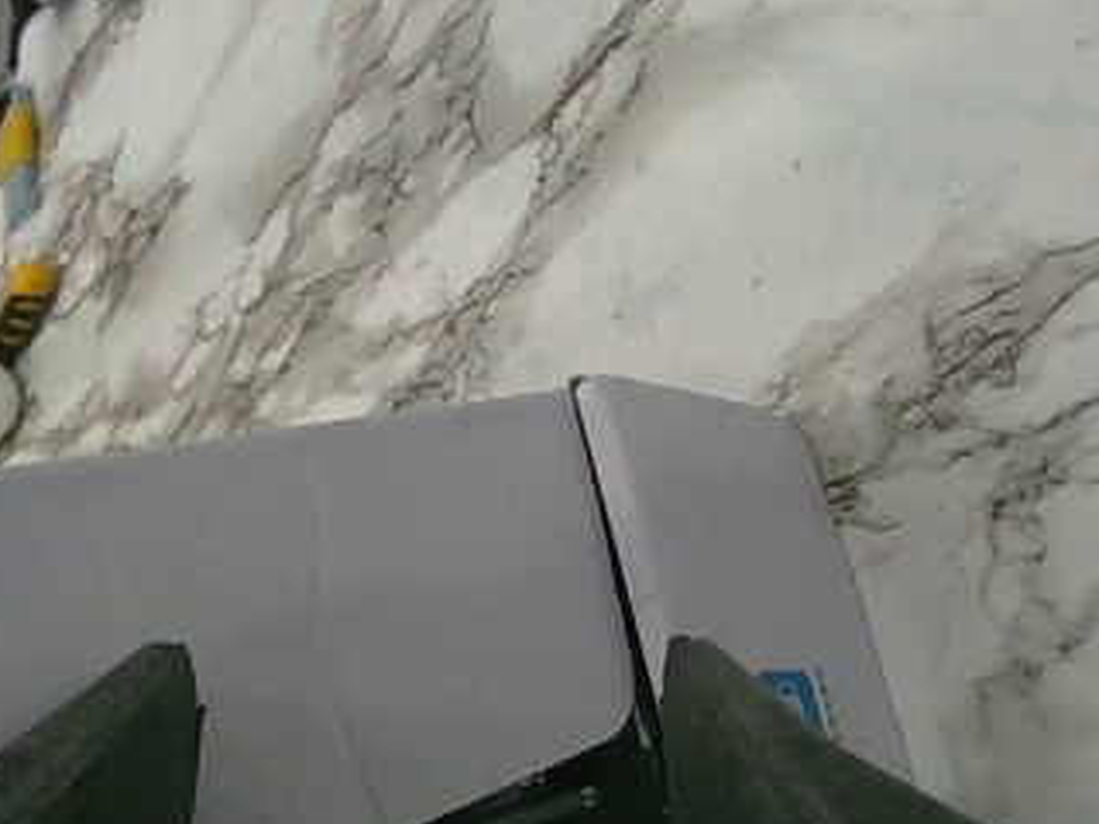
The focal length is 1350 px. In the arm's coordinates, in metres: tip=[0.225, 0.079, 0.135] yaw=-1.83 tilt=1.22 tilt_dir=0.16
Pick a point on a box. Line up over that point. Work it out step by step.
Box: at (427, 602)
Going straight down, the gripper lands at: (986, 673)
Gap right in the image ≈ -0.025 m
Gap up in the image ≈ 0.010 m
Image right, in the arm's axes = (cos(yaw), sin(yaw)) = (cos(-1.83), sin(-1.83)) = (-0.256, -0.967)
Image up, in the arm's axes = (-sin(yaw), cos(yaw)) = (0.967, -0.256)
Move = gap right × image right + gap up × image up = -0.025 × (-0.256, -0.967) + 0.010 × (0.967, -0.256) = (0.016, 0.022) m
Target = tip + move = (0.225, 0.079) + (0.016, 0.022) = (0.241, 0.101) m
Length of the move = √(0.016² + 0.022²) = 0.027 m
Lined up before moving (within 0.02 m)? 0.027 ≥ 0.02, so no
